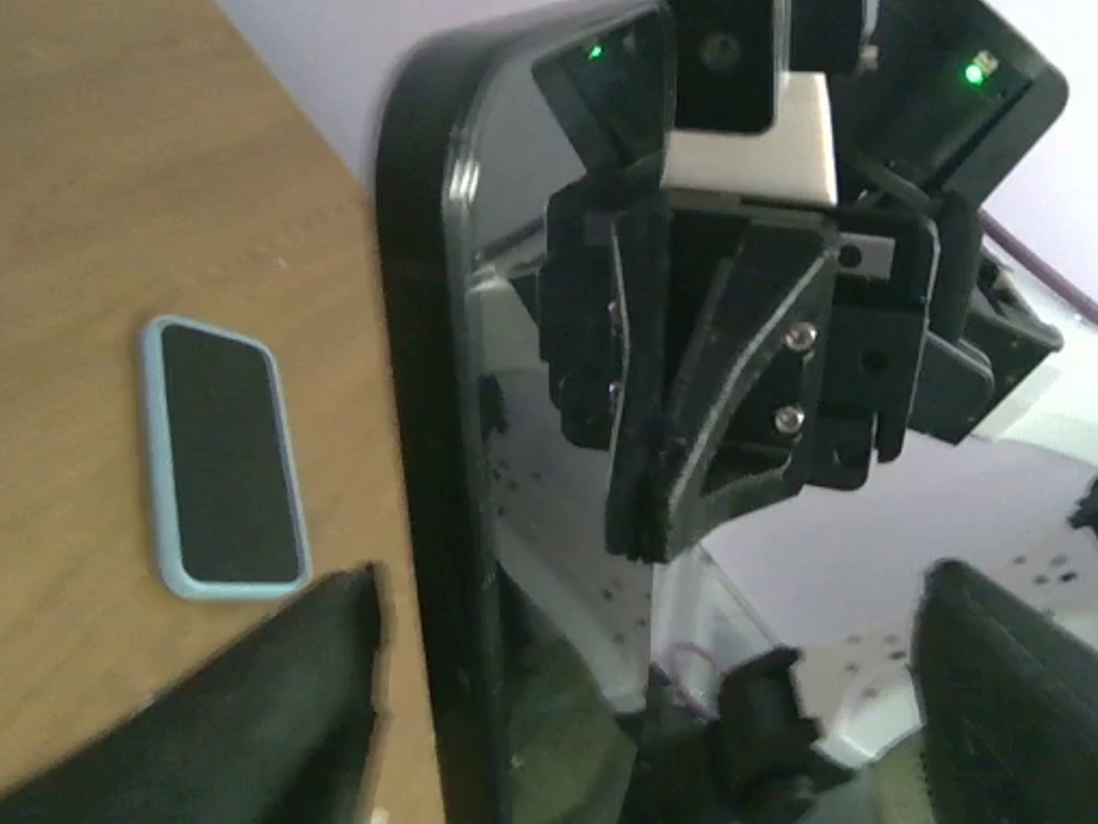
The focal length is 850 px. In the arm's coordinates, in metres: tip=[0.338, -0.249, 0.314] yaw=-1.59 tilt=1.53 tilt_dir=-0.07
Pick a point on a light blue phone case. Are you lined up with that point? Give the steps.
Light blue phone case: pixel (178, 580)
Spot straight below the gripper: below the picture
Error right in the picture ≈ 0.034 m
Error up in the picture ≈ 0.202 m
Picture right, in the arm's axes = (cos(yaw), sin(yaw)) = (cos(-1.59), sin(-1.59)) = (-0.019, -1.000)
Picture up, in the arm's axes = (-sin(yaw), cos(yaw)) = (1.000, -0.019)
Move = error right * picture right + error up * picture up = 0.034 * (-0.019, -1.000) + 0.202 * (1.000, -0.019) = (0.201, -0.038) m
Target = tip + move = (0.338, -0.249) + (0.201, -0.038) = (0.539, -0.287) m
Length of the move = sqrt(0.201^2 + (-0.038)^2) = 0.205 m
Lined up (within 0.02 m)? 0.205 >= 0.02, so no
